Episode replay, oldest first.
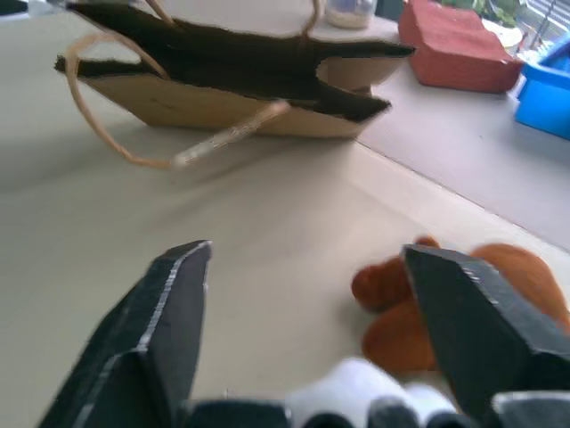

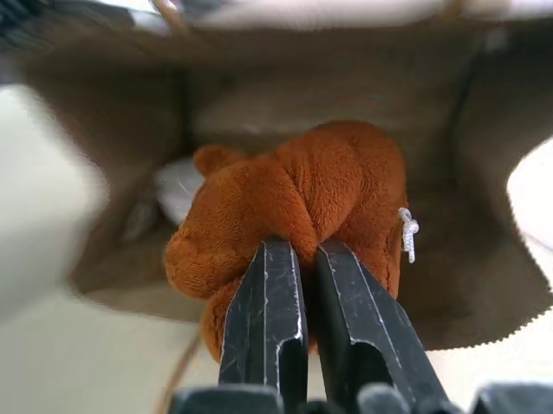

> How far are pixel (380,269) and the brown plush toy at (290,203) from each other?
Straight-line distance, pixel (380,269) to the brown plush toy at (290,203): 1.5 inches.
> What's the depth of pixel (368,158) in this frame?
The camera is separated from pixel (368,158) by 4.2 inches.
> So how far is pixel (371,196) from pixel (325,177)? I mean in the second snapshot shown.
Measured in 3D, the distance from pixel (371,196) to pixel (325,177) is 0.6 inches.
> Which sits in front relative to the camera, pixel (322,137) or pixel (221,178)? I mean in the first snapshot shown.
The nearer to the camera, of pixel (322,137) and pixel (221,178), is pixel (221,178).
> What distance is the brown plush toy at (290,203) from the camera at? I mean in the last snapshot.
The brown plush toy at (290,203) appears at a camera distance of 3.7 inches.
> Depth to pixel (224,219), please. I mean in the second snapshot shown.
The z-distance from the camera to pixel (224,219) is 4.2 inches.
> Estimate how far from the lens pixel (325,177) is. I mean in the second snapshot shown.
Relative to the camera, pixel (325,177) sits at a depth of 3.9 inches.
